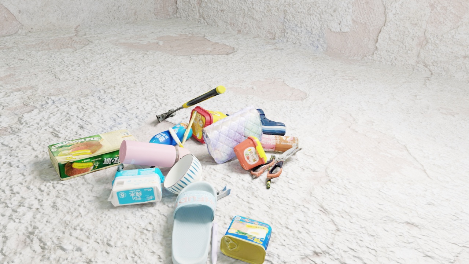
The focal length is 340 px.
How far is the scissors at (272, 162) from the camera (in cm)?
106.9
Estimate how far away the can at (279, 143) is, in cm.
117.8
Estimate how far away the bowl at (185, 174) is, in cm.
92.5
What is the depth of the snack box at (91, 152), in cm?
102.0
